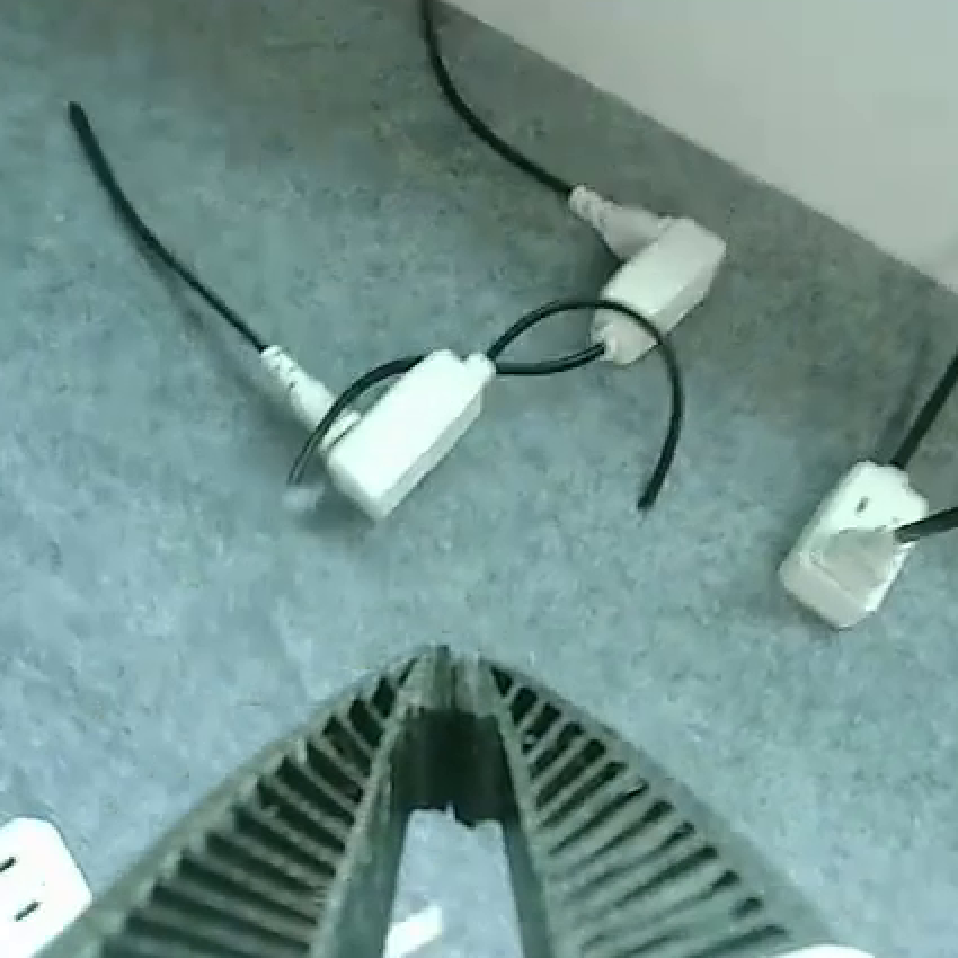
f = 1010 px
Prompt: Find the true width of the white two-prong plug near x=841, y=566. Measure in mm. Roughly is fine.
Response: The white two-prong plug near x=841, y=566: about 31 mm.

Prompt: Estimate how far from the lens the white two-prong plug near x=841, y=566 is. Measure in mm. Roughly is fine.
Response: It's 319 mm away.

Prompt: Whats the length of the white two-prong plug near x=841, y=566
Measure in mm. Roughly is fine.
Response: Maybe 56 mm.

